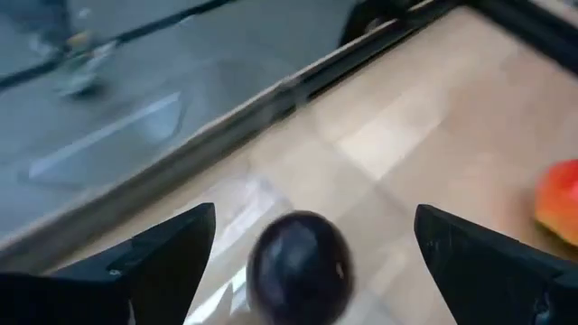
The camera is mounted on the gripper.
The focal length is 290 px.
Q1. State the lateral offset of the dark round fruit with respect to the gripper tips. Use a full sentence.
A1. The horizontal offset in the image from the tool tip to the dark round fruit is 0.6 cm to the left.

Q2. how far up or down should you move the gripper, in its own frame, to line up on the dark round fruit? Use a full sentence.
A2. In the end effector's frame, the dark round fruit's up/down displacement from the approach line is 4.6 cm down.

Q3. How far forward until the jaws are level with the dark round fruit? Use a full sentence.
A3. Ignoring sideways offset, the dark round fruit is ahead of the fingertips along the approach axis by 2.6 cm.

